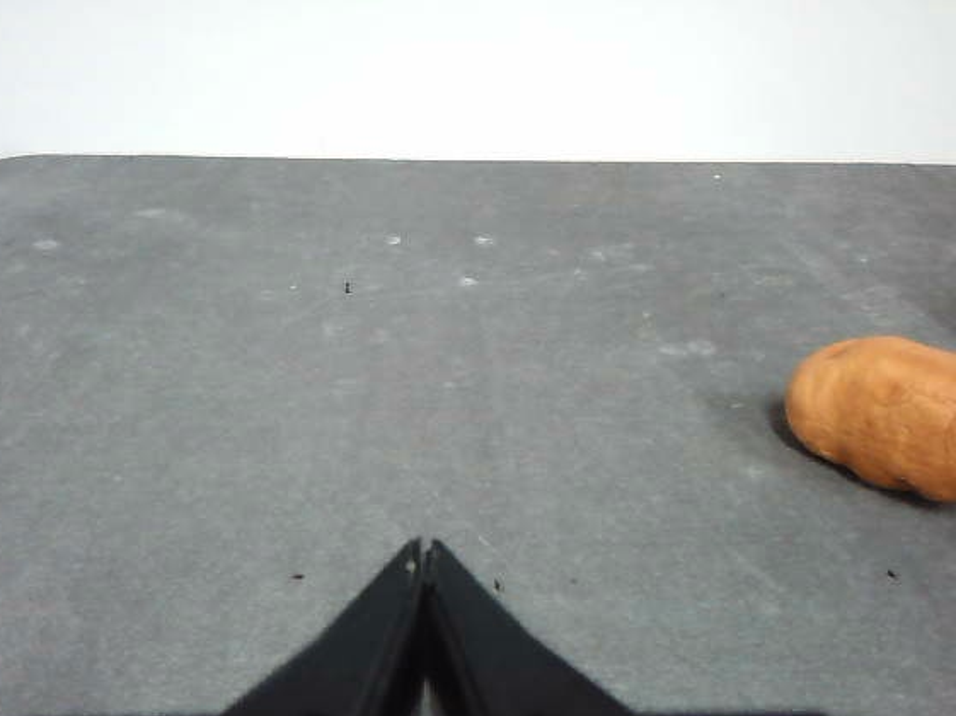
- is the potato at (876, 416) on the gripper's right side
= yes
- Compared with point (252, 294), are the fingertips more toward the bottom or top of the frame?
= bottom
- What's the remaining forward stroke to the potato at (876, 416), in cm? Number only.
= 17.2
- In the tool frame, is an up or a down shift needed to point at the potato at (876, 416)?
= down
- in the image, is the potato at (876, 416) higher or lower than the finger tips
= higher
